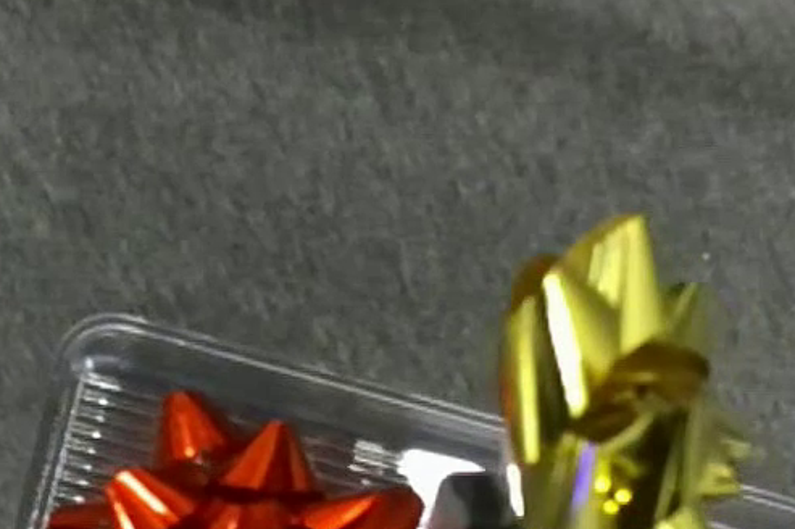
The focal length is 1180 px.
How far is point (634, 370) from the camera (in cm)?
13.4
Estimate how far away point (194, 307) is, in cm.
22.4
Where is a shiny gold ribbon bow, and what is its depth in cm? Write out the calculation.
Location: (623, 442)
Opposite edges: (511, 455), (709, 400)
Size in pixels = sqrt((709 - 511)^2 + (455 - 400)^2) = 205 px
True size ≈ 2.3 cm
Distance from the camera = focal length * true size / size in pixels = 1180 * 2.3 / 205 = 13.2 cm
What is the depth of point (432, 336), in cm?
23.0
